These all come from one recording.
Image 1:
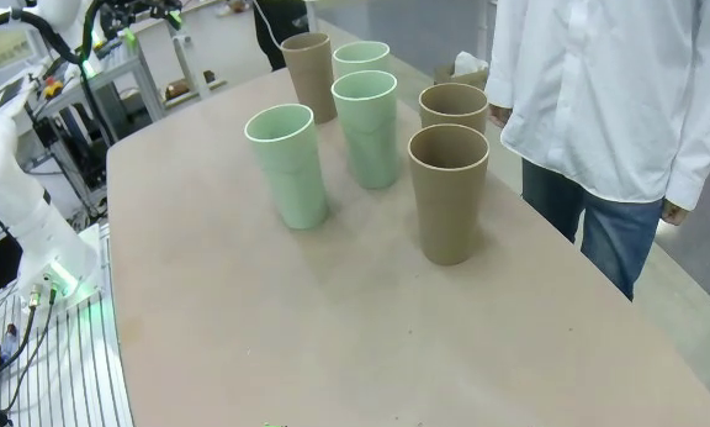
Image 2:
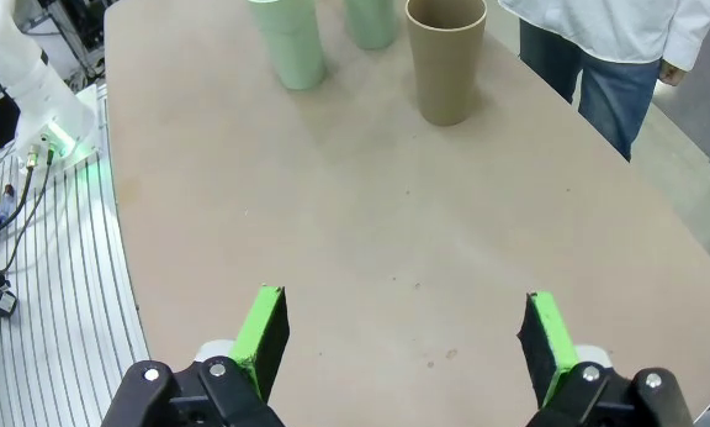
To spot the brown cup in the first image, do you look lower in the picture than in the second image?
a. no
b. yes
b
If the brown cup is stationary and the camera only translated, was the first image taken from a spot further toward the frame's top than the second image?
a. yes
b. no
a
